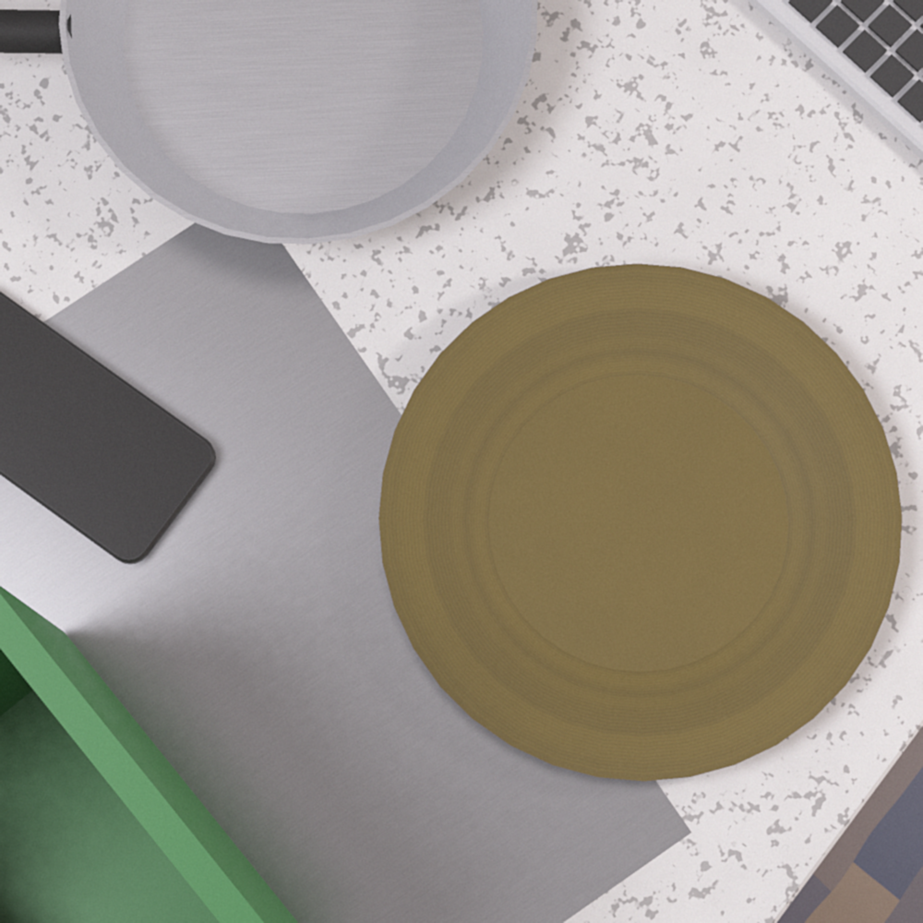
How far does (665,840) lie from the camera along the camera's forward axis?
127.0 centimetres

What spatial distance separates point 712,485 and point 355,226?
220 mm

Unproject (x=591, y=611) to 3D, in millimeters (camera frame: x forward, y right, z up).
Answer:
(1286, 64, -75)

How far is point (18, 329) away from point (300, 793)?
273 mm

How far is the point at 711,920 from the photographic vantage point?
1264 mm

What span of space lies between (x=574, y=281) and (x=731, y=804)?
0.272m

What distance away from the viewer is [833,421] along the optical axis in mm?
1293

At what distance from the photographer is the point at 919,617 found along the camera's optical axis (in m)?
1.290

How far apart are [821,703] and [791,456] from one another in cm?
12.6

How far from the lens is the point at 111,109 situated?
130.9 centimetres

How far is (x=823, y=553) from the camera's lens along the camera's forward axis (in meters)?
1.286

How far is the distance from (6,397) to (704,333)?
0.352m

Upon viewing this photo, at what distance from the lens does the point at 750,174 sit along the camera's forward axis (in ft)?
4.362

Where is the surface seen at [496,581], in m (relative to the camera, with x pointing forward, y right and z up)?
(1.288, 0.017, -0.059)

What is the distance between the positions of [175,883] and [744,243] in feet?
1.412

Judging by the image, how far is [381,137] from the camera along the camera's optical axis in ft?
4.358

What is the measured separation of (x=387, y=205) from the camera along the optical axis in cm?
130.3

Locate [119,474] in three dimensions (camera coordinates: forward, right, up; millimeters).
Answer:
(1293, -171, -7)
